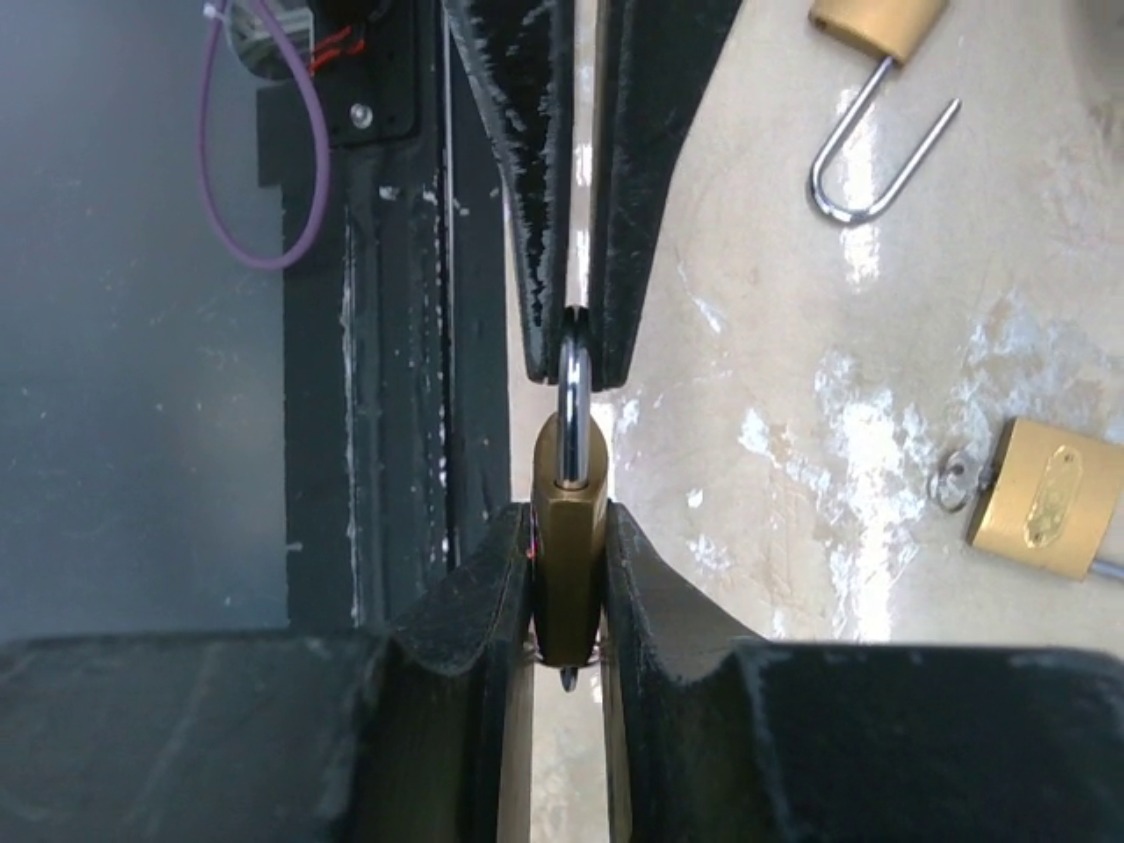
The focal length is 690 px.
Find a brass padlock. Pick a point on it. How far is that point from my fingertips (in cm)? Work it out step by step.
Where the fingertips would meet: at (569, 515), depth ≈ 14.9 cm
Brass padlock: at (1044, 517), depth ≈ 32.2 cm
Ahead = object depth - fingertip depth = 32.2 - 14.9 = 17.3 cm
Right of the fingertips ≈ 22.2 cm
Down from the fingertips ≈ 2.2 cm
Total distance = sqrt(ahead^2 + right^2 + down^2) = sqrt(17.3^2 + 22.2^2 + 2.2^2) = 28.2 cm
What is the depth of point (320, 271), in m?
0.436
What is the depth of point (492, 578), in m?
0.097
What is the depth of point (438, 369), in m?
0.420
